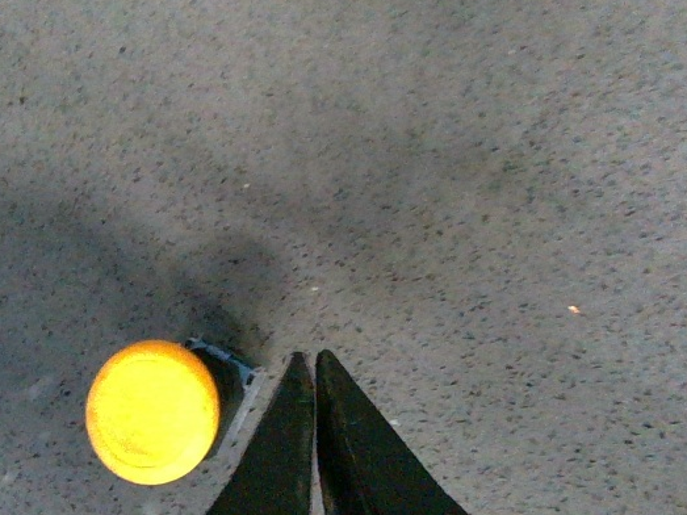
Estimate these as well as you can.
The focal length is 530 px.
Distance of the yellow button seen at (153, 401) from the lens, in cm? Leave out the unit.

13.0

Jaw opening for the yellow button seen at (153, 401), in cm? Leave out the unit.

3.4

